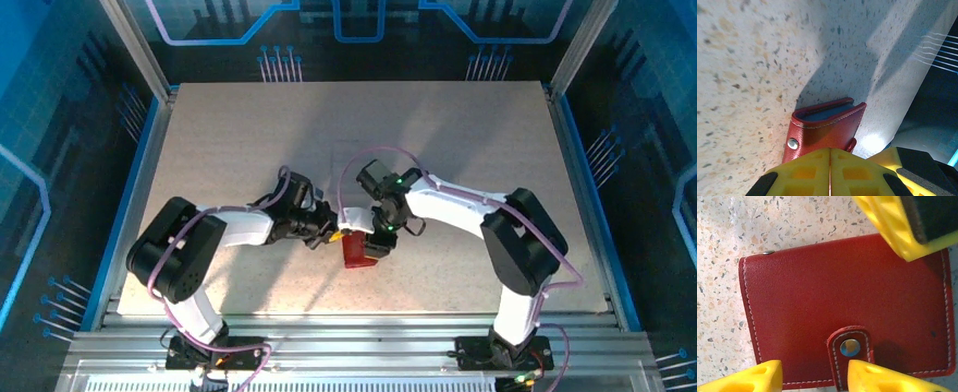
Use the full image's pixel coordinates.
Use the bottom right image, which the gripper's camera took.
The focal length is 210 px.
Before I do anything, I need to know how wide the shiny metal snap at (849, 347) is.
about 0.4 inches
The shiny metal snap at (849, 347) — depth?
about 4.1 inches
